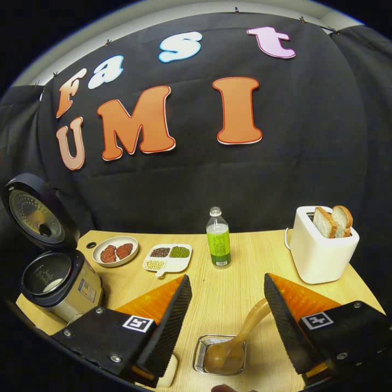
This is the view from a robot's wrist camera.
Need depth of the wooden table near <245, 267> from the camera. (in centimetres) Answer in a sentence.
It's roughly 44.9 cm from the lens.
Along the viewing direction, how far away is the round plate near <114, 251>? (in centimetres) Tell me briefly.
Approximately 60.0 cm.
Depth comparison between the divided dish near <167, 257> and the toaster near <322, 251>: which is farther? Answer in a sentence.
The divided dish sits farther back.
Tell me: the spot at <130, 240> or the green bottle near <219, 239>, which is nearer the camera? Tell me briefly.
The green bottle near <219, 239>.
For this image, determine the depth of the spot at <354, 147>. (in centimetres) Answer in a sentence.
Its depth is about 46.5 cm.
